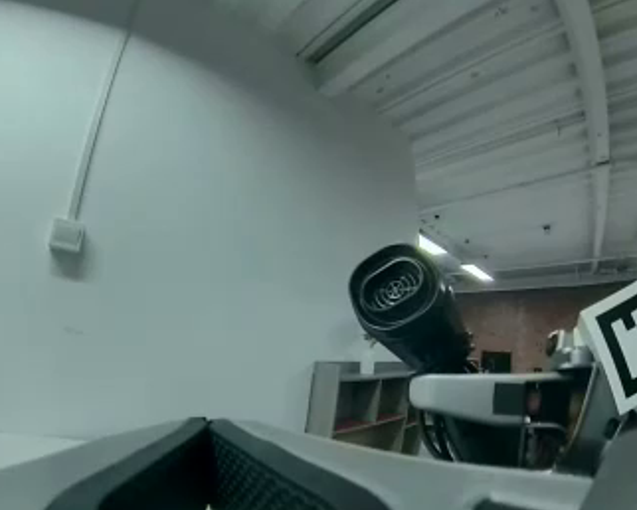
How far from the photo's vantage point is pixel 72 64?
0.661 metres

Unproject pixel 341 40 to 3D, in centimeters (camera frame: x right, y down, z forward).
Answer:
(18.1, -108.6, 142.8)

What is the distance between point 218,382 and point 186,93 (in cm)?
104.5

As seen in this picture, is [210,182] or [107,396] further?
[210,182]

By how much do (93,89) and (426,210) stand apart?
10.754 feet

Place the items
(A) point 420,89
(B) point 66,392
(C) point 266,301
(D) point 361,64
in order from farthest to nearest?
1. (A) point 420,89
2. (D) point 361,64
3. (C) point 266,301
4. (B) point 66,392

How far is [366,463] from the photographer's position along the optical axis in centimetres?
7.6

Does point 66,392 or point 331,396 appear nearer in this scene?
point 66,392

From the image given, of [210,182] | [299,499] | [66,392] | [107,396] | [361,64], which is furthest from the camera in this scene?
[361,64]

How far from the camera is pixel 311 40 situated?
141.4 cm

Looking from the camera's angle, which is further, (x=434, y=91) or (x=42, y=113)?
(x=434, y=91)

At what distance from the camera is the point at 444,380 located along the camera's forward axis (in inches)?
8.05

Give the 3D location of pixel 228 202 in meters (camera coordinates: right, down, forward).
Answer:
(-0.307, -0.190, 1.019)

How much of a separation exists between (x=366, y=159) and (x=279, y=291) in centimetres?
100.2

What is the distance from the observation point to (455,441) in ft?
0.666

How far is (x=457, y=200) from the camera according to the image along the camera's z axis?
3182 millimetres

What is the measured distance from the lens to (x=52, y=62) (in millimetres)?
612

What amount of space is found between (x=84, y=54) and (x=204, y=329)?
3.393ft

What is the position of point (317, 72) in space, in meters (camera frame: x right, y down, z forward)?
(0.046, -0.985, 1.549)

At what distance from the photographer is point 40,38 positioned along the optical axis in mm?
582

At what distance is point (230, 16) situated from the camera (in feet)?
3.917

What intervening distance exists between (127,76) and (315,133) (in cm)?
88.2

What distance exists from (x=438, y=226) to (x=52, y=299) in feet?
12.918
